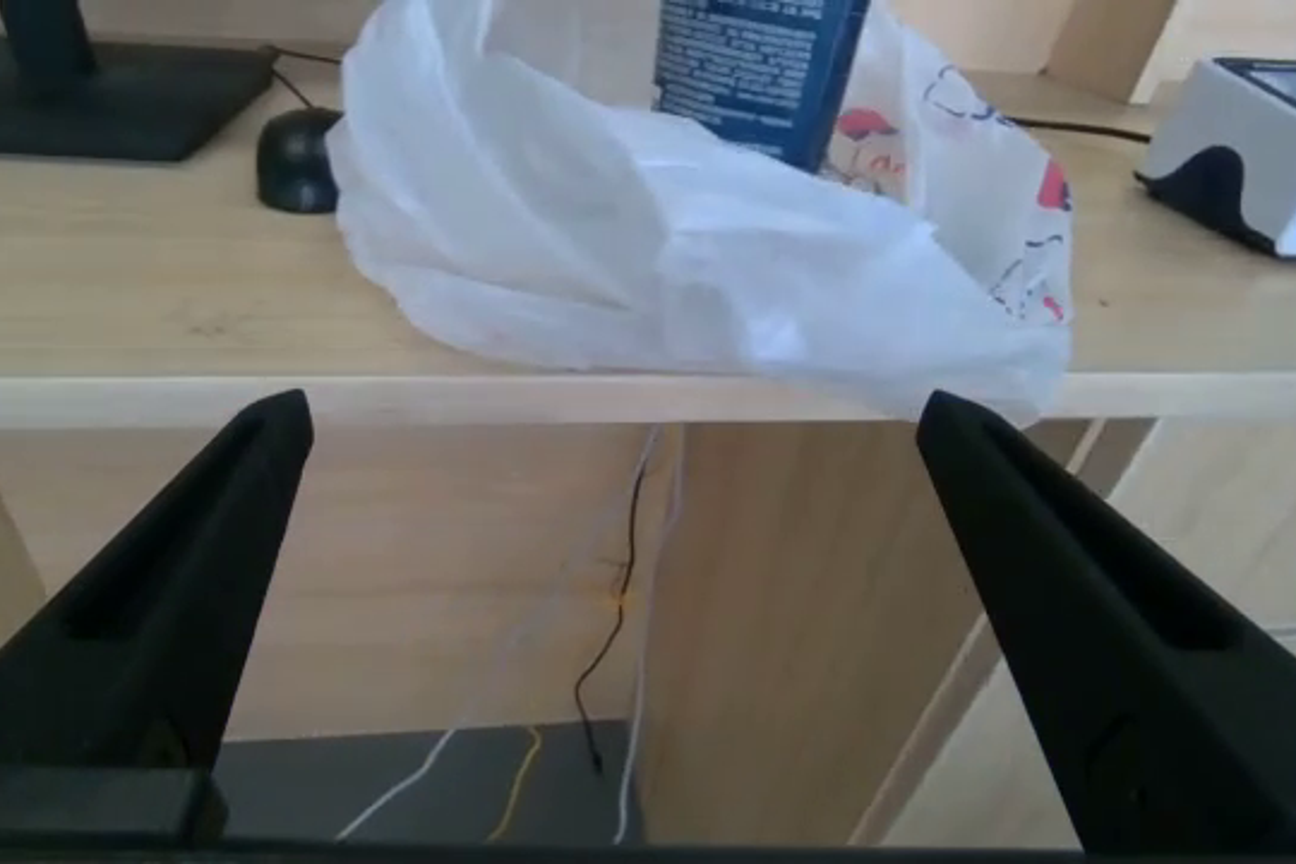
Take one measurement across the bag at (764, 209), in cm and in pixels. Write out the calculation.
Physical size ≈ 27.2 cm
Edges: (343, 200), (1072, 216)
Size in pixels = √((1072 − 343)² + (216 − 200)²) = 729 px
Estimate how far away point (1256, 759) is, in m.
0.07
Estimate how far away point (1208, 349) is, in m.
0.29
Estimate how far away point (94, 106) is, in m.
0.40
